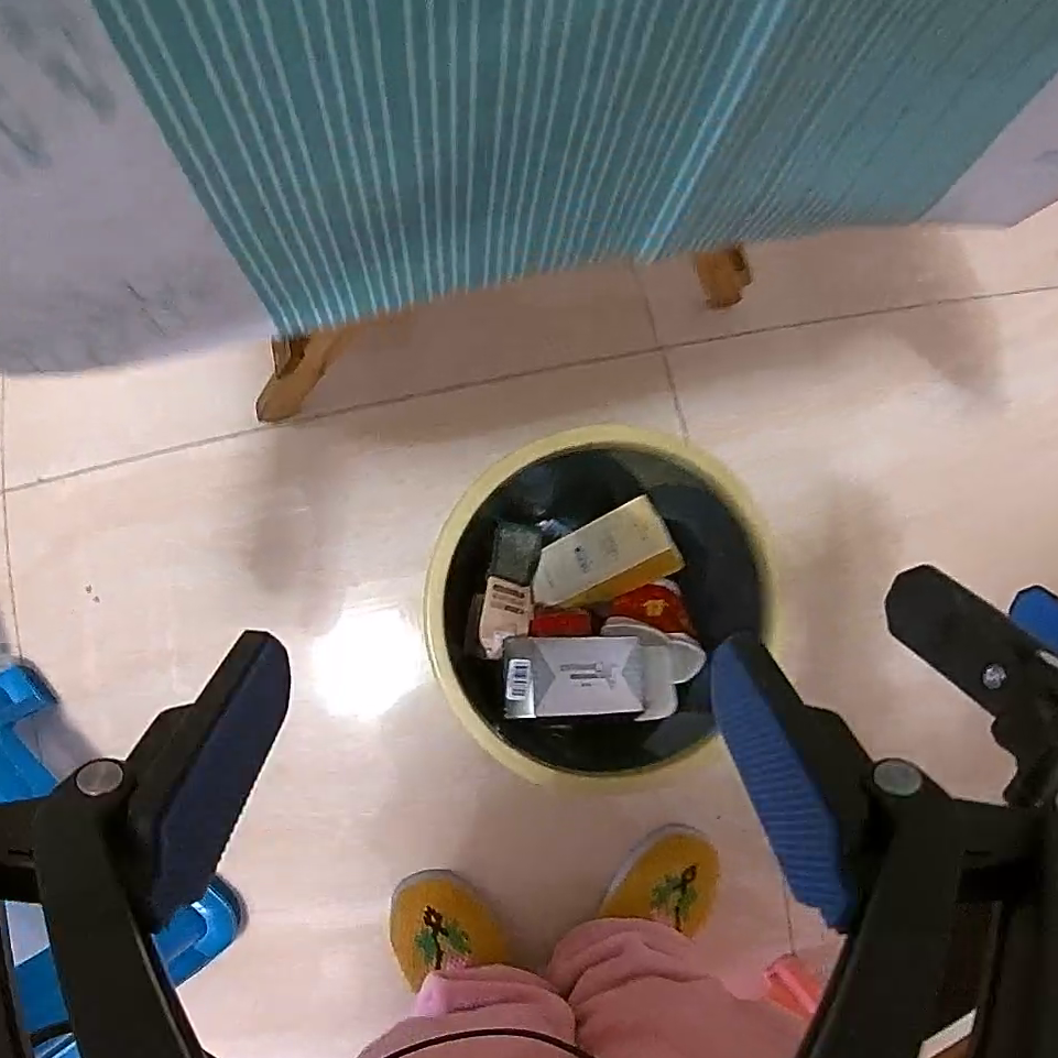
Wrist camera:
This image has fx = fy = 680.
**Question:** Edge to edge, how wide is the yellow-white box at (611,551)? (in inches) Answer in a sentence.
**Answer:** Measured across, the yellow-white box at (611,551) comes to 2.6 inches.

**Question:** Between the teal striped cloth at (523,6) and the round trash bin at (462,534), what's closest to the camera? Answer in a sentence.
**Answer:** The nearer to the camera, of the teal striped cloth at (523,6) and the round trash bin at (462,534), is the teal striped cloth.

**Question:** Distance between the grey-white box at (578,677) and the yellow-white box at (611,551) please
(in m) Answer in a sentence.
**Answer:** As the crow flies, the grey-white box at (578,677) to the yellow-white box at (611,551) is 0.107 meters.

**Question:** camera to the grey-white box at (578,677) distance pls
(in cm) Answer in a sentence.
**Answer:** Looking through the camera, the grey-white box at (578,677) is about 48.7 centimeters away.

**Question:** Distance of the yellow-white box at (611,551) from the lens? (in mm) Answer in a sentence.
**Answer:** The yellow-white box at (611,551) sits 536 millimeters from the camera.

